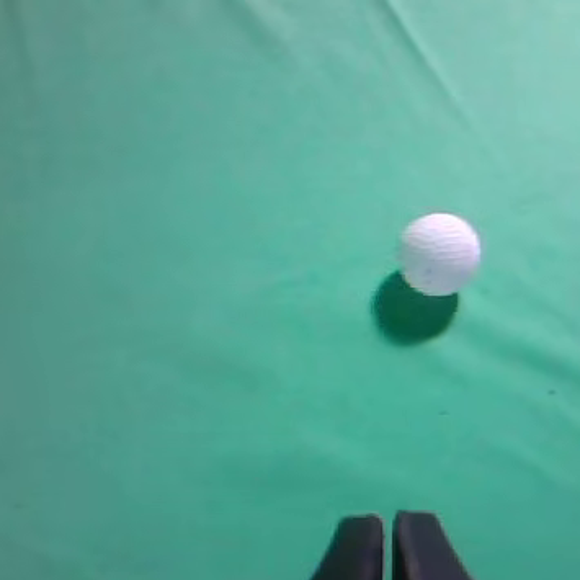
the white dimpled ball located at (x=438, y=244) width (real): 3.7 cm.
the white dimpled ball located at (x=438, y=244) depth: 37.0 cm.
